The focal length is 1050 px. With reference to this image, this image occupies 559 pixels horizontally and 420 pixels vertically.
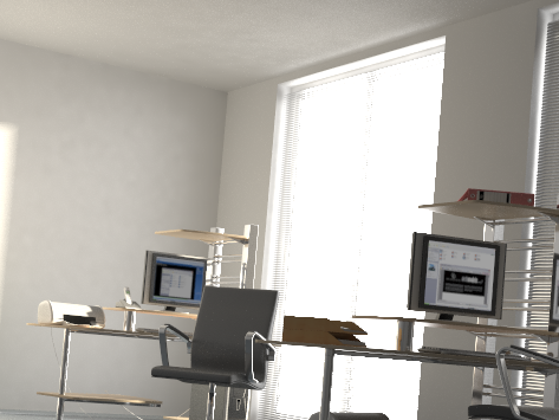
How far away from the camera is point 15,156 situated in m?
8.44

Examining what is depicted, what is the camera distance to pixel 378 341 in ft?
25.4

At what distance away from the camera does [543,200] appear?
652 centimetres

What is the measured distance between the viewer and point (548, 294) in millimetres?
6370

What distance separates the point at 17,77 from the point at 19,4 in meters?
1.08

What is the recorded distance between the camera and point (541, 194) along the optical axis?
6534 mm

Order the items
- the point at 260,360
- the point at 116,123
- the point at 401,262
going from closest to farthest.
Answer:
the point at 260,360
the point at 401,262
the point at 116,123

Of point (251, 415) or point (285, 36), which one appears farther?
point (251, 415)

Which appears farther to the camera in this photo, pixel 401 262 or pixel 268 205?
pixel 268 205

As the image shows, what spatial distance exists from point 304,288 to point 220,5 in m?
2.38

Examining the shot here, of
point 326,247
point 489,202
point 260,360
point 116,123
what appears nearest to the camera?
point 489,202

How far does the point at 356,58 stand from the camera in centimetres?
816

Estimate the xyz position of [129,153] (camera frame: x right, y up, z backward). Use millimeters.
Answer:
(-1294, 486, -9036)

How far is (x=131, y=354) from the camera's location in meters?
8.92

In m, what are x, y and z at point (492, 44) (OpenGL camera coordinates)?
(1.37, 1.06, -6.99)

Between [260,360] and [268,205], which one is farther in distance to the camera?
[268,205]

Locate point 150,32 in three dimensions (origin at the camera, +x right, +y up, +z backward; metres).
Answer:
(-0.98, 1.33, -8.00)

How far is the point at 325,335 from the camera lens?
14.9 feet

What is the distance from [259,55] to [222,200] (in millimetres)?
1603

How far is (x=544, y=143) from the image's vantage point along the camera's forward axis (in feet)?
21.6

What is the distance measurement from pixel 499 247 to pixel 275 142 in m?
3.97

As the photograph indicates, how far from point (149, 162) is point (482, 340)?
4405 mm

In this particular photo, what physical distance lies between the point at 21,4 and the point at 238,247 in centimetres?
284
